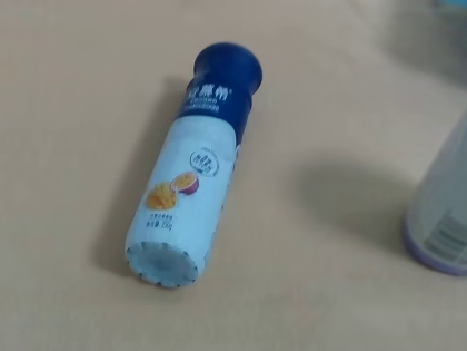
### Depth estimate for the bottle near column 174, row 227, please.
384mm

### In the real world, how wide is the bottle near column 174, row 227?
46mm

